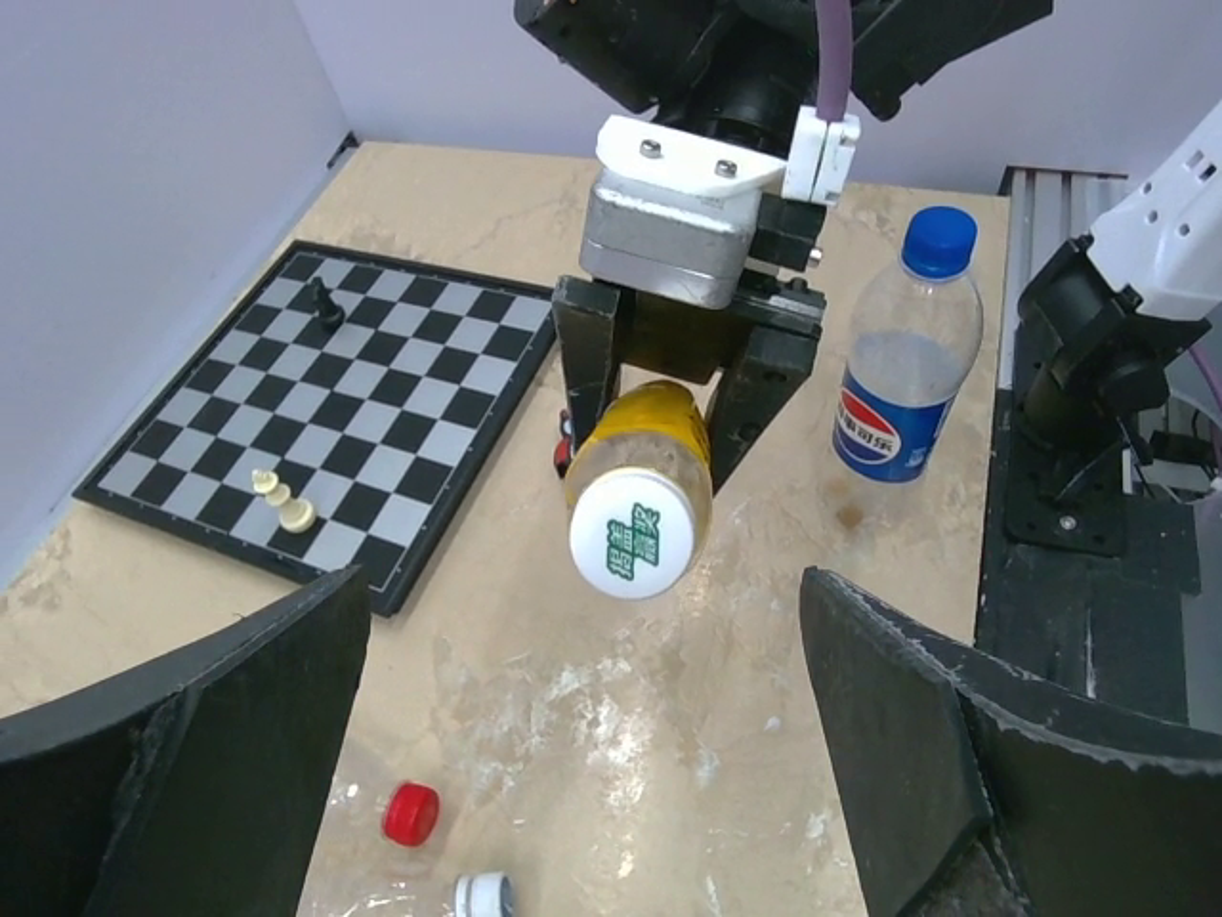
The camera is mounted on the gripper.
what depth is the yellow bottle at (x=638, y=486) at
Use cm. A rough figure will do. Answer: 17
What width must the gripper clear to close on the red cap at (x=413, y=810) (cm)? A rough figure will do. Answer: 3
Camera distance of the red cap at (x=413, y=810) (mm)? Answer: 408
